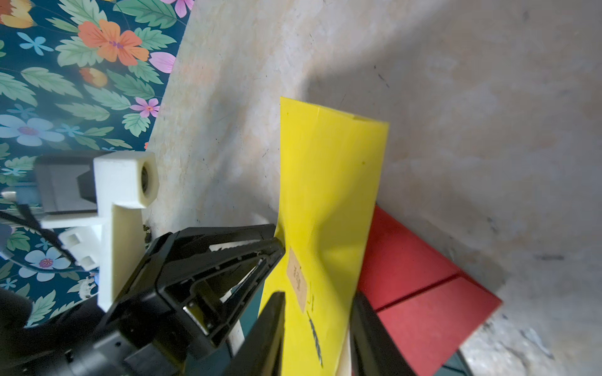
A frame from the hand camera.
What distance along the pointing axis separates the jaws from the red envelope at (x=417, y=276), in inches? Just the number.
0.8
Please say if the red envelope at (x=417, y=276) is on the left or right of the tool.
right
